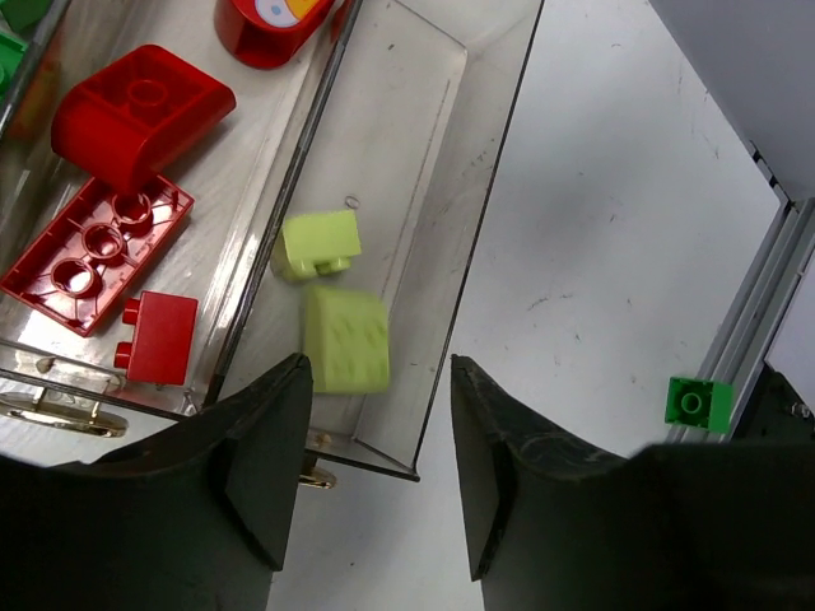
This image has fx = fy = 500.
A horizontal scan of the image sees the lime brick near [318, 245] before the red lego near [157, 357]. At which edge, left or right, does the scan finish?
Left
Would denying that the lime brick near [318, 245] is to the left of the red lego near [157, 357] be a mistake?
No
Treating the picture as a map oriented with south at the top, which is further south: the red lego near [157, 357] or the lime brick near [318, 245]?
The lime brick
